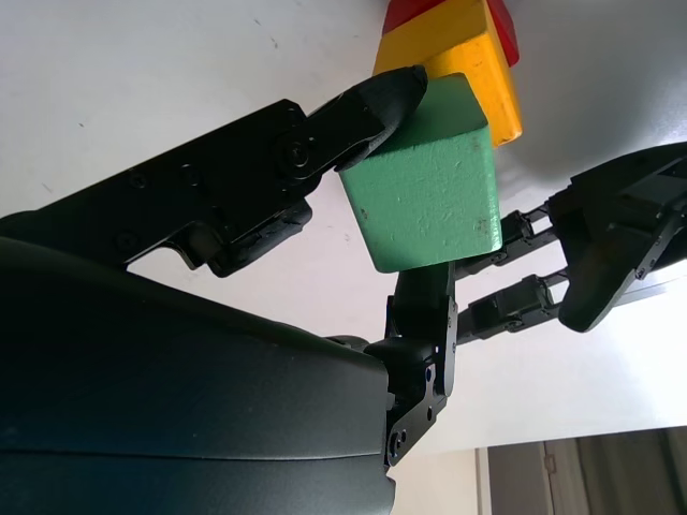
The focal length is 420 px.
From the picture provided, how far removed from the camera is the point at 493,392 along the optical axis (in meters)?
0.60

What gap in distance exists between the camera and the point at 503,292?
254 mm

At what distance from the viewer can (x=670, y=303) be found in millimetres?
397

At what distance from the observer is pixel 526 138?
284 millimetres

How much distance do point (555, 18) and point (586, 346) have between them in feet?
1.23

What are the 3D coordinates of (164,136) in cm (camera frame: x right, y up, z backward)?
(-14.8, 9.6, -33.2)

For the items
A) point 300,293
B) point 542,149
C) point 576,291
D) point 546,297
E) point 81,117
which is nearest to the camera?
point 576,291

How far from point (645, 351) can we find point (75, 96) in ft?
1.98

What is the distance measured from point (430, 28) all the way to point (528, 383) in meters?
0.52

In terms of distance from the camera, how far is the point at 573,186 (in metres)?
0.24

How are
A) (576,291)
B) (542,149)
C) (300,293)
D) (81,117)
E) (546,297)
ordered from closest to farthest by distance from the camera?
(576,291) → (546,297) → (542,149) → (81,117) → (300,293)

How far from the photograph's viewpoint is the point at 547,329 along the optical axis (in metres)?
0.46

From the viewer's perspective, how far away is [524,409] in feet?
2.10

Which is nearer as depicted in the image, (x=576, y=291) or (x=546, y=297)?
(x=576, y=291)

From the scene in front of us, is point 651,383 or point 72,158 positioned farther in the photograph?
point 651,383

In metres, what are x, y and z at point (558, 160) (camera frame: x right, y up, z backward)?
(0.144, 0.069, -0.294)

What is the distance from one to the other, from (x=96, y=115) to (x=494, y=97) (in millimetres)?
309

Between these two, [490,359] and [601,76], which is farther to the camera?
[490,359]

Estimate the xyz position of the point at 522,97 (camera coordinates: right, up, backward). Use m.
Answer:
(0.106, 0.101, -0.261)

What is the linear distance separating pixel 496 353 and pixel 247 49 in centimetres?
43.2

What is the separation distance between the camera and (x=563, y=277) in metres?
0.25

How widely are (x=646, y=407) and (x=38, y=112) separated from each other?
77.1 cm

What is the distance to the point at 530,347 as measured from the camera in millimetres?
496
